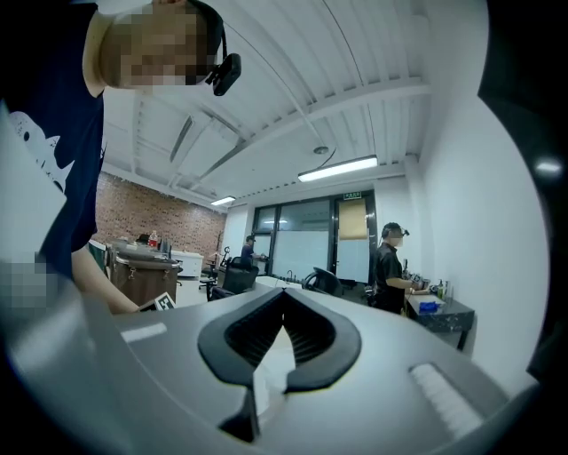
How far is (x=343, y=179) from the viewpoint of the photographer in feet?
8.328

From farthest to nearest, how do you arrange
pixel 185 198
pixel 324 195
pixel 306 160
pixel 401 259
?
pixel 185 198 → pixel 324 195 → pixel 306 160 → pixel 401 259

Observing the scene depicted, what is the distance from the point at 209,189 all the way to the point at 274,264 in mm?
3074

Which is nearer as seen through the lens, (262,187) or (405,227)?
(405,227)

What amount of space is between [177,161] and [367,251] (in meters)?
4.093

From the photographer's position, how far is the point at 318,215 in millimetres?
3222

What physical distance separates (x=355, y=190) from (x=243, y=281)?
109.33 inches

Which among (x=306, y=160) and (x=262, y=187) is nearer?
(x=306, y=160)

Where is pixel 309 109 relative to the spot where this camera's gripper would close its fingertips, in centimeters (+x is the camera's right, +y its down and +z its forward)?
(31.5, -140.4, 120.2)

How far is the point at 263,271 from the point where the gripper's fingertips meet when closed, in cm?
406.4

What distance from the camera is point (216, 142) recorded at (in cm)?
165.0

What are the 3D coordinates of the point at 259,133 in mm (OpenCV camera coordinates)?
(-361, -1325, 1770)

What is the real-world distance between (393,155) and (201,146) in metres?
3.202

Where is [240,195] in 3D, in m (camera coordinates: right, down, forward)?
(-1.462, -0.880, 4.304)

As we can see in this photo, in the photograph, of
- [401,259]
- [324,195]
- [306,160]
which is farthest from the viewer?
[324,195]

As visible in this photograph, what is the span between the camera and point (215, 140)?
1613 millimetres

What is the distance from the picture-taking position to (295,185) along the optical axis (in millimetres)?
3275

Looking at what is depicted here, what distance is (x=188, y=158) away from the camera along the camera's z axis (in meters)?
1.962

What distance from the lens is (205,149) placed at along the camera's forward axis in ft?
5.834

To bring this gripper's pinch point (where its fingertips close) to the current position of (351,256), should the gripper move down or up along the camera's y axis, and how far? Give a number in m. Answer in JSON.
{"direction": "down", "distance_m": 0.651}

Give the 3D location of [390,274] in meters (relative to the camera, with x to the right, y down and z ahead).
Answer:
(0.948, 0.463, 0.958)

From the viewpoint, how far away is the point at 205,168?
229.5 centimetres

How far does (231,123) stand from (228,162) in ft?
2.520

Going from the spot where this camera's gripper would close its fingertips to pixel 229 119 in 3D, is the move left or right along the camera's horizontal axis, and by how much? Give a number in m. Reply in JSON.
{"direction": "left", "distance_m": 0.761}

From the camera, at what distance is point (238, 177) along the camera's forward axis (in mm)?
3167

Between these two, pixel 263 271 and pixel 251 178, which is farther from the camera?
pixel 263 271

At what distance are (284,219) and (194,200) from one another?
317.7 centimetres
